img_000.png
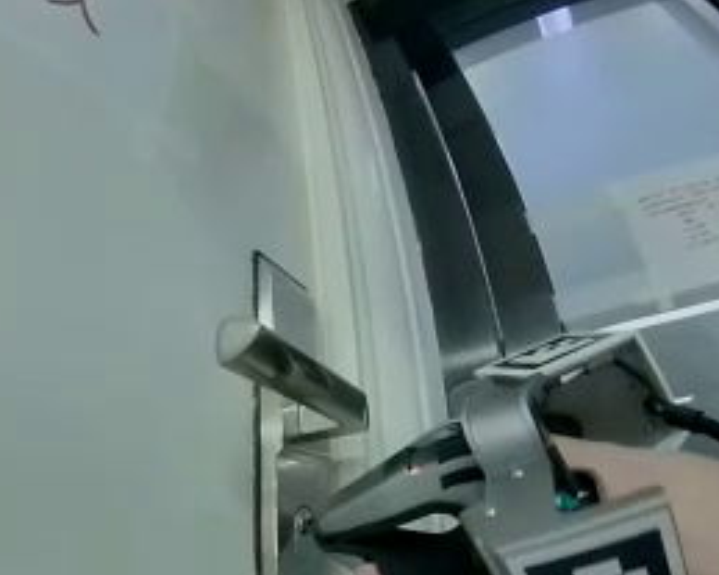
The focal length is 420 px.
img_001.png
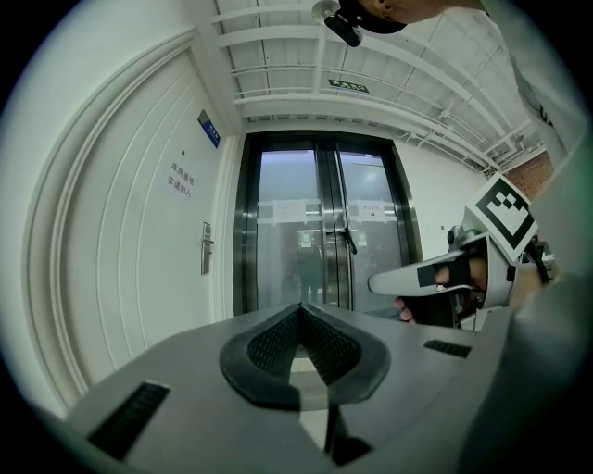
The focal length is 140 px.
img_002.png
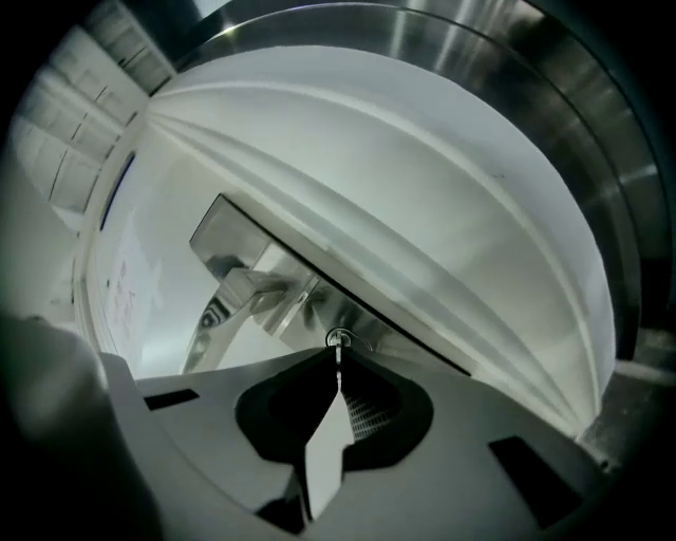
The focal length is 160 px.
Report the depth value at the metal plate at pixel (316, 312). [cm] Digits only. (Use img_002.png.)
12.4
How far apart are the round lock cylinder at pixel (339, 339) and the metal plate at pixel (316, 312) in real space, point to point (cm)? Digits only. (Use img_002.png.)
2.9
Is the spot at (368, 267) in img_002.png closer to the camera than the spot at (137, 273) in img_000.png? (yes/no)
Yes
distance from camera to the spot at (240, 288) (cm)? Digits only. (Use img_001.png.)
109.3
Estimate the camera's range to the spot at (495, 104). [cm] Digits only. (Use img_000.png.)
97.2
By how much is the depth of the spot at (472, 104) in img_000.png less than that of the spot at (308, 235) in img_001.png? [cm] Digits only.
28.8
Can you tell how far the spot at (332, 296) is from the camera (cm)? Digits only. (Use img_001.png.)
117.7
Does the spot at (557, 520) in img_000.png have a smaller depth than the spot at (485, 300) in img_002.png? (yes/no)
No
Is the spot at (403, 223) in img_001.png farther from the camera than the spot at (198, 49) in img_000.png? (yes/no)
Yes
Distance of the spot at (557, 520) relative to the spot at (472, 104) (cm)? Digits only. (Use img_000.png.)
101.6
